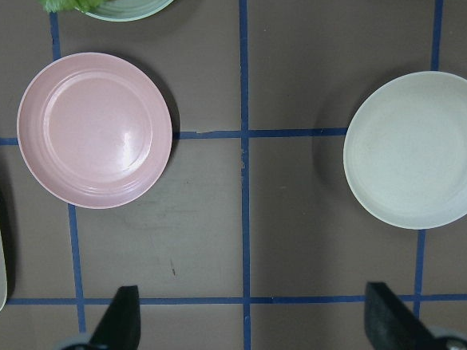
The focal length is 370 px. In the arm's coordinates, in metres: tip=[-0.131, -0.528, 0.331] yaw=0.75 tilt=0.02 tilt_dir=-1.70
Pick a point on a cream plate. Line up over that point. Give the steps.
Cream plate: at (412, 149)
Spot straight below the gripper: (235, 171)
Error right in the image ~ 0.229 m
Error up in the image ~ 0.027 m
Image right, in the arm's axes = (cos(yaw), sin(yaw)) = (cos(0.75), sin(0.75)) = (0.732, 0.682)
Image up, in the arm's axes = (-sin(yaw), cos(yaw)) = (-0.682, 0.732)
Move = error right * image right + error up * image up = 0.229 * (0.732, 0.682) + 0.027 * (-0.682, 0.732) = (0.149, 0.176) m
New position = tip + move = (-0.131, -0.528) + (0.149, 0.176) = (0.018, -0.352) m
Distance to move = sqrt(0.149**2 + 0.176**2) = 0.231 m
Lined up to begin with (within 0.02 m)? 0.231 >= 0.02, so no
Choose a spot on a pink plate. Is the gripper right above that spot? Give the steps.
Pink plate: at (95, 131)
Spot straight below the gripper: (235, 171)
Error right in the image ~ -0.185 m
Error up in the image ~ 0.059 m
Image right, in the arm's axes = (cos(yaw), sin(yaw)) = (cos(0.75), sin(0.75)) = (0.732, 0.682)
Image up, in the arm's axes = (-sin(yaw), cos(yaw)) = (-0.682, 0.732)
Move = error right * image right + error up * image up = -0.185 * (0.732, 0.682) + 0.059 * (-0.682, 0.732) = (-0.176, -0.083) m
New position = tip + move = (-0.131, -0.528) + (-0.176, -0.083) = (-0.307, -0.611) m
Distance to move = sqrt((-0.176)**2 + (-0.083)**2) = 0.195 m
Lined up (within 0.02 m)? 0.195 >= 0.02, so no
